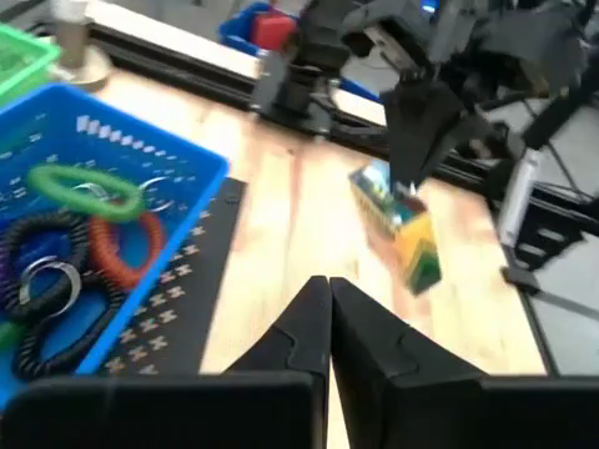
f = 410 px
Prompt: Is the surface at (x=95, y=107) farther from the camera than the surface at (x=499, y=91)?
Response: no

Prompt: Is the surface at (x=409, y=394) farther from the camera than the surface at (x=71, y=255)?
Response: no

Prompt: Is the surface at (x=429, y=94) farther from the camera than the surface at (x=151, y=160)?
Response: yes

